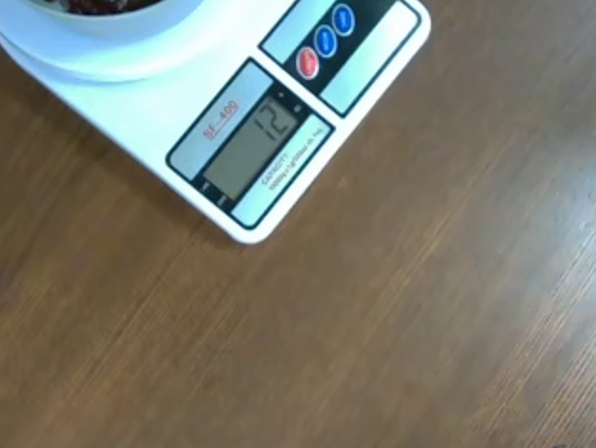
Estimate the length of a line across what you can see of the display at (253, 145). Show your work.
Actual size: about 5.2 cm
Opposite edges: (218, 189), (284, 108)
Size in the image = sqrt((284 - 218)^2 + (189 - 108)^2) = 104 px
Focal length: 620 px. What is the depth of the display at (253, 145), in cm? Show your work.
Distance from the camera = focal length * actual size / size in the image = 620 * 5.2 / 104 = 31.0 cm
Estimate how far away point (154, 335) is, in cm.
31.1
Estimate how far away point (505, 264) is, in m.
0.315
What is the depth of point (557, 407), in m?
0.308
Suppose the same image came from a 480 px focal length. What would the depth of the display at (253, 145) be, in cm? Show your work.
Distance from the camera = focal length * actual size / size in the image = 480 * 5.2 / 104 = 24.0 cm
